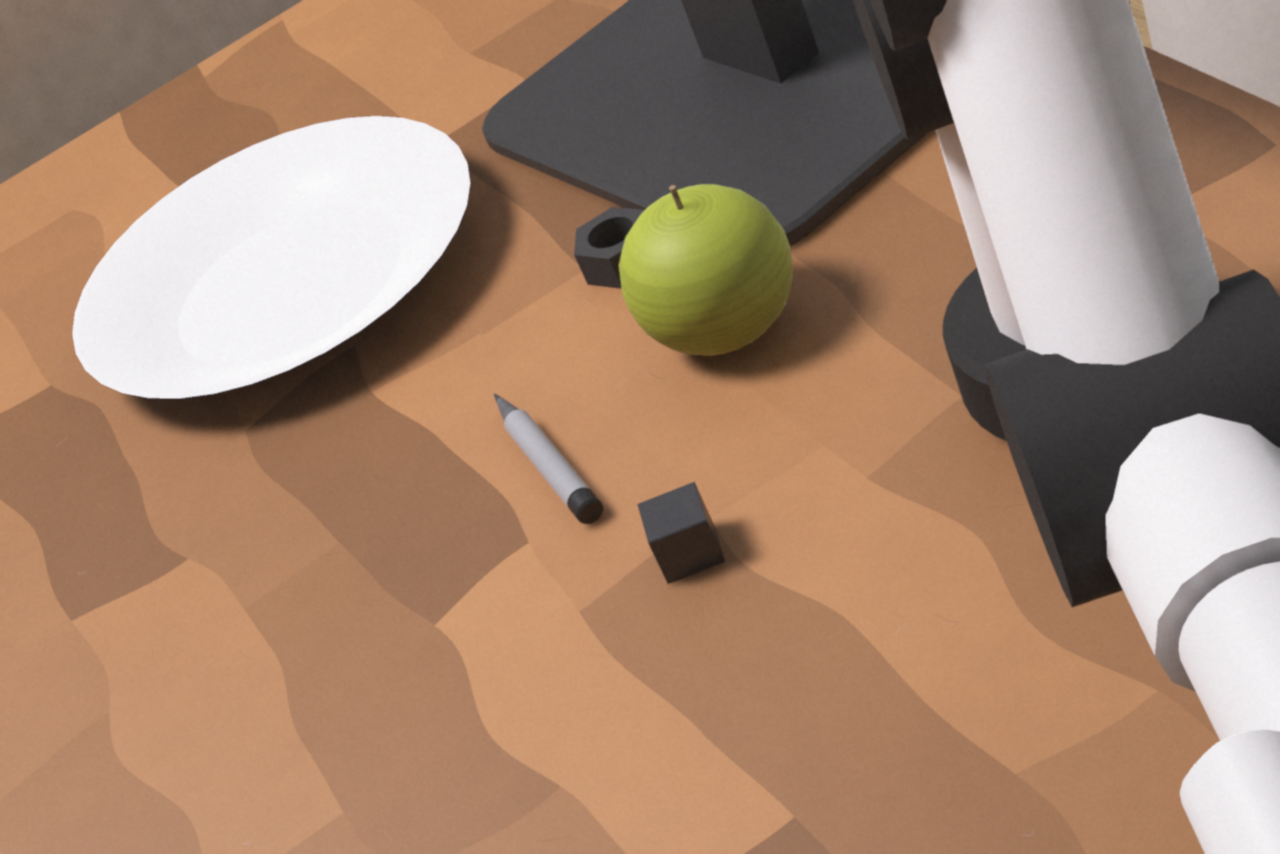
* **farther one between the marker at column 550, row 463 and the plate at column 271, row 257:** the plate
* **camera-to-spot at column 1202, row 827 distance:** 44.7 cm
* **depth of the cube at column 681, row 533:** 75.8 cm
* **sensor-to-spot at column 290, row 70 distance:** 116.3 cm
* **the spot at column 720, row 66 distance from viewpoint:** 99.8 cm
